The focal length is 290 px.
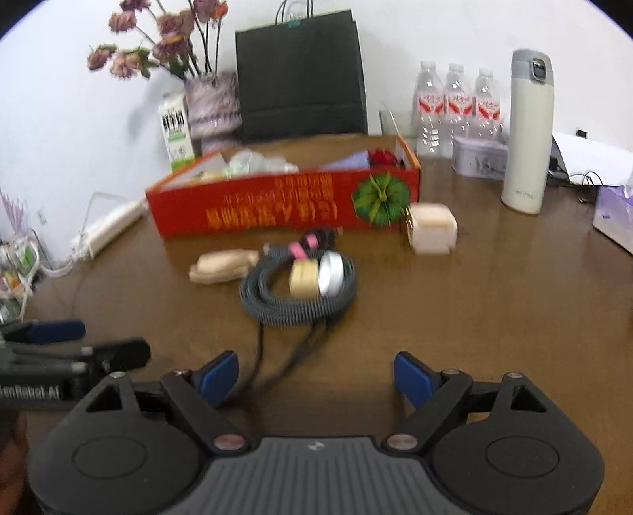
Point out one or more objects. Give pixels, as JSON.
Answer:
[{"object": "dried flowers", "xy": [158, 35]}]

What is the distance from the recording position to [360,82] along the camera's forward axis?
1.530 ft

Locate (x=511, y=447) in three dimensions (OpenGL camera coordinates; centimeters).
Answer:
(4.1, -3.5, -4.6)

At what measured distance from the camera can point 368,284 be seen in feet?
0.783

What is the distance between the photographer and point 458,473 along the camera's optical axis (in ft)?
0.139

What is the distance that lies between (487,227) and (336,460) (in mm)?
340

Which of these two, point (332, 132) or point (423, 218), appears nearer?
point (423, 218)

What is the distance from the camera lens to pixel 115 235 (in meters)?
0.398

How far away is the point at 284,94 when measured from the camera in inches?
19.97

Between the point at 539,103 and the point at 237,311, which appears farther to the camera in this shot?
the point at 539,103

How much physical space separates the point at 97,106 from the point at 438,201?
1093 mm

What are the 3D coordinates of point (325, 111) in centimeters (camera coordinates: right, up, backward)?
(1.1, 33.8, -51.4)

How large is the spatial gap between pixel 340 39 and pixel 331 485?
2.046 feet

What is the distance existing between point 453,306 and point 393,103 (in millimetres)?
567

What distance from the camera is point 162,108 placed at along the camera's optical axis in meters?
0.556

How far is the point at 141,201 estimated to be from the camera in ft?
1.498

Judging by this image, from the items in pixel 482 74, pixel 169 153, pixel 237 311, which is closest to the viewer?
pixel 237 311

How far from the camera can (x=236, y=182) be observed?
29.4 cm
